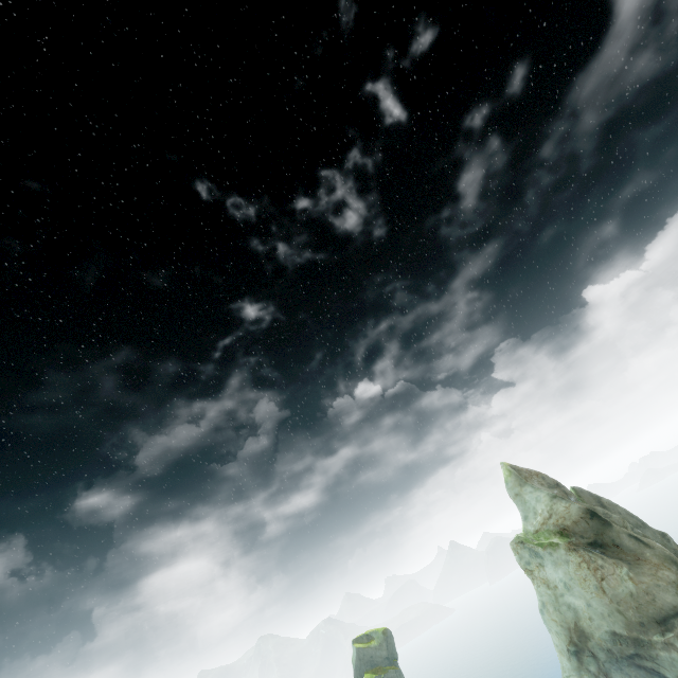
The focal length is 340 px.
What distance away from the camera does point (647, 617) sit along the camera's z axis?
26641 mm

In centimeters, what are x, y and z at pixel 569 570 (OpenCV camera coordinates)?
(2084, 2093, 3066)

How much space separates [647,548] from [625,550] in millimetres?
1641

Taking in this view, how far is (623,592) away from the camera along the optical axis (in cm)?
2786

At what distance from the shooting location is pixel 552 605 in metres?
30.6

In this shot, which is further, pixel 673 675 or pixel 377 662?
pixel 377 662

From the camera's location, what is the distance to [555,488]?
124 feet

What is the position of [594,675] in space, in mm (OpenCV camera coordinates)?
(20860, 27425, 27641)

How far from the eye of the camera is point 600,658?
2762cm

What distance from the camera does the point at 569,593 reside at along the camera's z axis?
98.7 ft

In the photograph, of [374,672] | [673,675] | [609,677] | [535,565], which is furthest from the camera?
[374,672]

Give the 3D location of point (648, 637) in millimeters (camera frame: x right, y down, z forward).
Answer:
(23880, 22982, 26125)

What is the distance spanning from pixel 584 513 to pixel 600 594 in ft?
20.8

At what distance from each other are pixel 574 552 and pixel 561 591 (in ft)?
11.8

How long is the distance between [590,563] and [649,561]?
4.40 m

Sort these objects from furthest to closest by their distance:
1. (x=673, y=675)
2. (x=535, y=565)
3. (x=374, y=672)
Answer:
(x=374, y=672), (x=535, y=565), (x=673, y=675)

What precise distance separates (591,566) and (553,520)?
14.0 ft

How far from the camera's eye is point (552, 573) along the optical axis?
104 feet

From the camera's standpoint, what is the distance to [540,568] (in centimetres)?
3250

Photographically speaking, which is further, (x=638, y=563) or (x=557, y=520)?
(x=557, y=520)

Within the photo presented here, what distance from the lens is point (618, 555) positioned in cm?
3005

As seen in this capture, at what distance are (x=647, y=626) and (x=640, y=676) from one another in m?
3.63

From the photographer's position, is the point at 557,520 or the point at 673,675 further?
the point at 557,520
